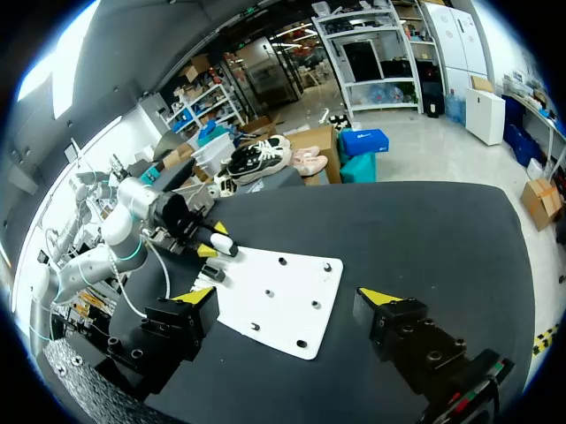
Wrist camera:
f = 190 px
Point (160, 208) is 17.2 cm above the work surface.
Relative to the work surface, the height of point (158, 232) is 12.3 cm.
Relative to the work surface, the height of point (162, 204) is 17.5 cm.
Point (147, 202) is 19.2 cm above the work surface.
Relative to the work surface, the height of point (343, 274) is 0.0 cm.
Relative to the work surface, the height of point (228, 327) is 0.0 cm.
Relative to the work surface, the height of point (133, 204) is 20.7 cm.
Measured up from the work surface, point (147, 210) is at 17.9 cm.
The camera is 26.2 cm above the work surface.
